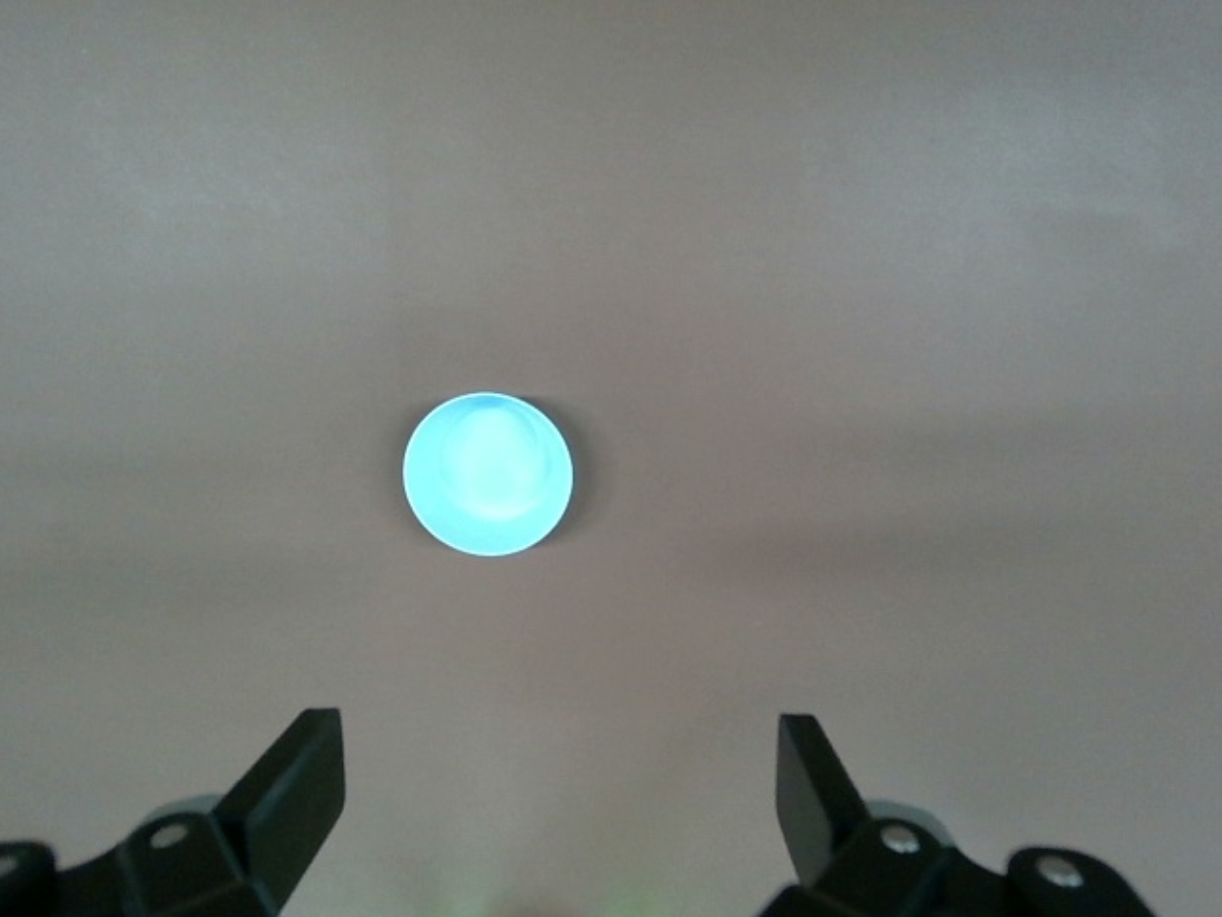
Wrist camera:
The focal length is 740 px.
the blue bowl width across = 0.12 m
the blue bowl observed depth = 0.56 m
